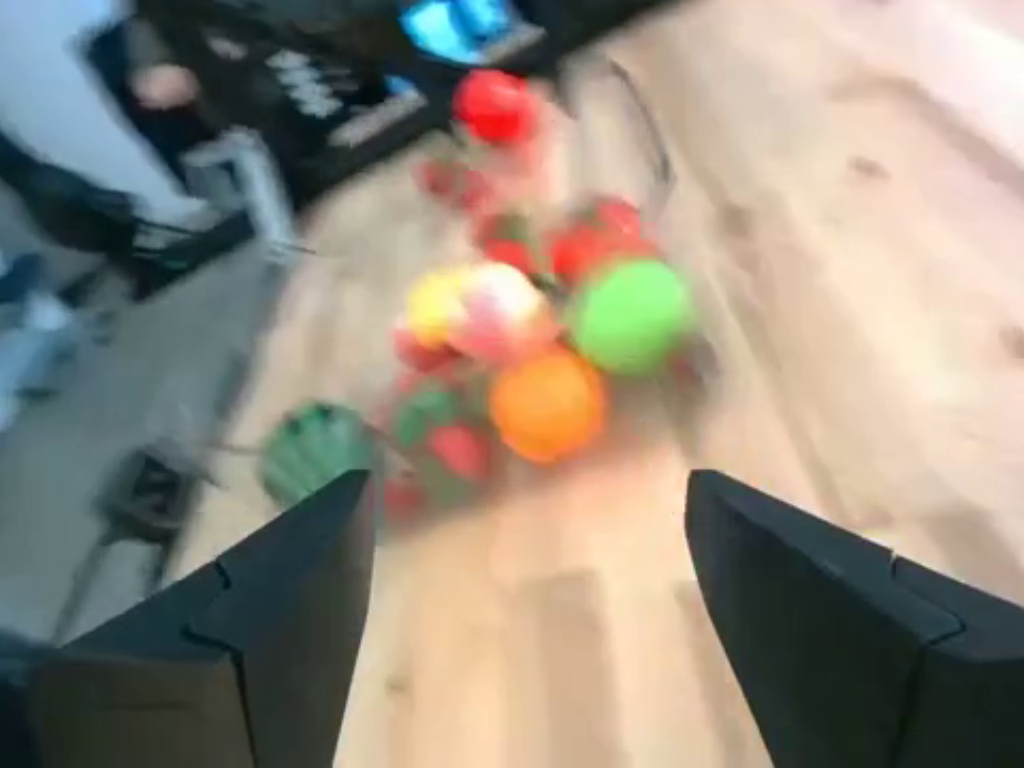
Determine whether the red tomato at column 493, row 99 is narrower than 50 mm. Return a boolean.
false

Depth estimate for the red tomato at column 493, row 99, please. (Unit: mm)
586 mm

